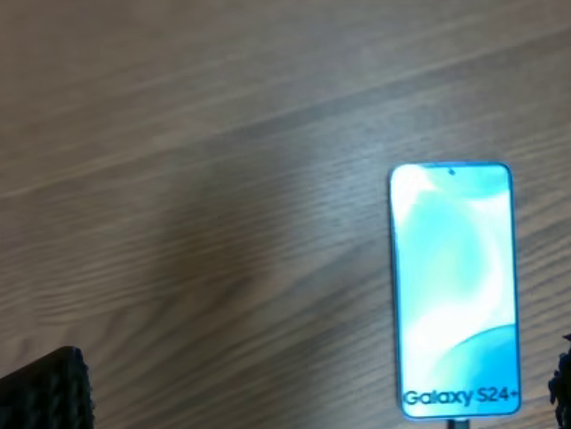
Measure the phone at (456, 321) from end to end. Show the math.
True span ≈ 15.8 cm
Edge pixels: (449, 162), (461, 416)
Span in the image = √((461 - 449)² + (416 - 162)²) = 254 px
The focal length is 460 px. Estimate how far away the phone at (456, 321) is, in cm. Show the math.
Depth = focal length × true span / span in the image = 460 × 15.8 / 254 = 28.6 cm
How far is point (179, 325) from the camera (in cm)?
29.1
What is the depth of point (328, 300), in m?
0.29
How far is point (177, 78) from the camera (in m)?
0.29
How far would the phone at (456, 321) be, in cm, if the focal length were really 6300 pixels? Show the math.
Depth = focal length × true span / span in the image = 6300 × 15.8 / 254 = 391.9 cm
